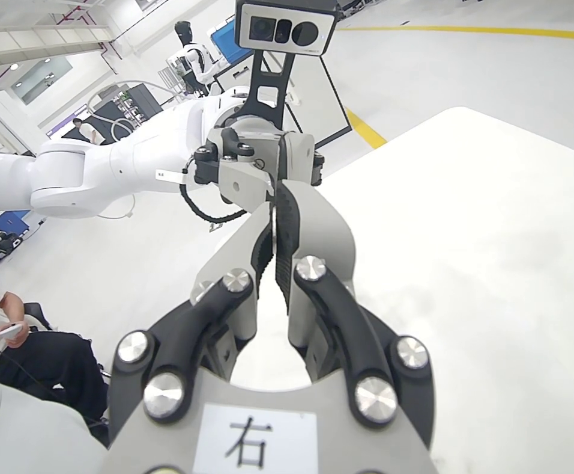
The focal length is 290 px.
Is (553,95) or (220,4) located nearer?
(553,95)

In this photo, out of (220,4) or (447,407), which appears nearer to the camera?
(447,407)

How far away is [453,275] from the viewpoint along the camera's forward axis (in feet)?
1.15

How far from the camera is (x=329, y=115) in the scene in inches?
91.17

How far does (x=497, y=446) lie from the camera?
237 millimetres

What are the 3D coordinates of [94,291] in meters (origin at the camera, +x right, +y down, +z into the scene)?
(-1.765, 0.517, 2.536)

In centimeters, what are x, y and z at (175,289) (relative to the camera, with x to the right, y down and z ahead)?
(-75.6, 35.8, 196.1)

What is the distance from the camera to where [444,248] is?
0.38 m

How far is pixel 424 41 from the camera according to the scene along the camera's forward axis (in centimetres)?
293.3

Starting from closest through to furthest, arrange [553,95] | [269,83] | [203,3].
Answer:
[269,83] < [553,95] < [203,3]

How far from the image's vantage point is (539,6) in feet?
7.16

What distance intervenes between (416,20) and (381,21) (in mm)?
1005

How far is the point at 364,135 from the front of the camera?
2.26 m

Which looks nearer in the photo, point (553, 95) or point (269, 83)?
point (269, 83)

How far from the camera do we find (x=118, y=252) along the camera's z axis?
2.87m

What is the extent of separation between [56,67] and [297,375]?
747.8 cm

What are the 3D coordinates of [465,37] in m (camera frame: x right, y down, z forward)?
(1.666, -1.820, 2.494)

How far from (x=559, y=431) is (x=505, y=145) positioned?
1.205 ft

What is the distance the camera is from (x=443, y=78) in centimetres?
223.2

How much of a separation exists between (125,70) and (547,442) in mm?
7385

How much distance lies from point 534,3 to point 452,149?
317.9cm

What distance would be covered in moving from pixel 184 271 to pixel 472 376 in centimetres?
199.5

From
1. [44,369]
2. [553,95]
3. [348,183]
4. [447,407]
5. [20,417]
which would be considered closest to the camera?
[447,407]
